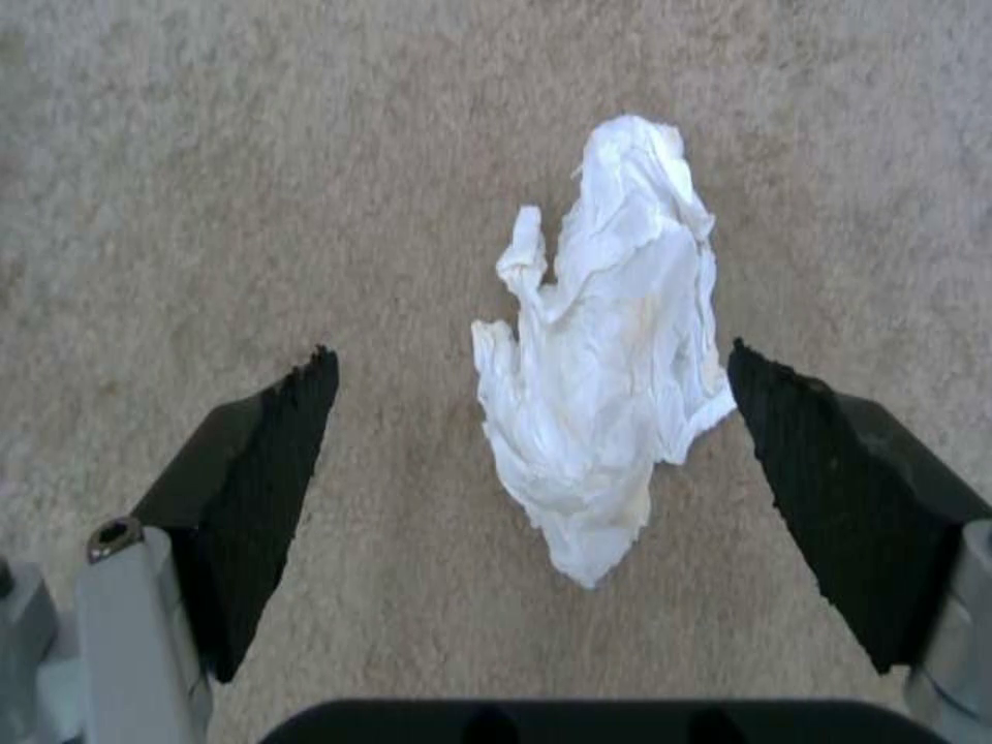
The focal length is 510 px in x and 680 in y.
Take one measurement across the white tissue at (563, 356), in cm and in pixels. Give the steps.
True size ≈ 8.7 cm
Edge pixels: (475, 366), (713, 340)
Apparent size = √((713 − 475)² + (366 − 340)²) = 239 px
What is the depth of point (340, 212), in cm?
19.6
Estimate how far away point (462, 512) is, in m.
0.18
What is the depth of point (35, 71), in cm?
20.4
